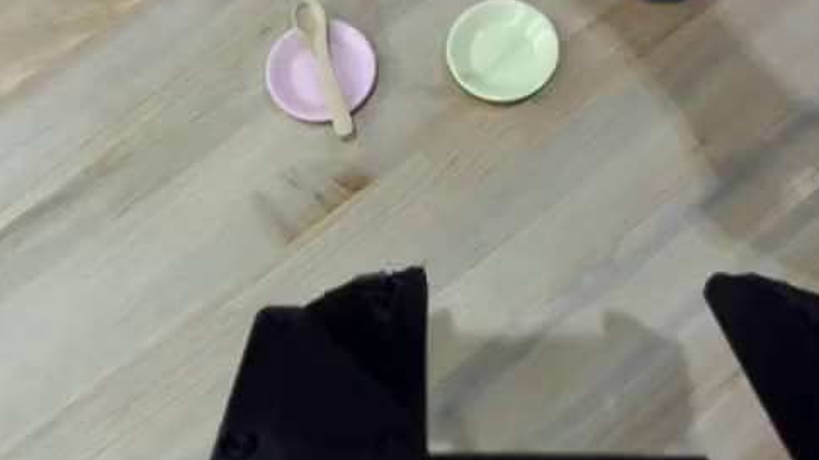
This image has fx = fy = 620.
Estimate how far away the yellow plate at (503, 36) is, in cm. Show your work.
Real size ≈ 7.8 cm
Edges: (447, 50), (558, 50)
Apparent size = 558 − 447 = 111 px
Distance from the camera = focal length × real size / apparent size = 620 × 7.8 / 111 = 43.6 cm
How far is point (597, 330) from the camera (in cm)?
40.5
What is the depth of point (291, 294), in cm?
42.1
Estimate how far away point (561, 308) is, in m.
0.410
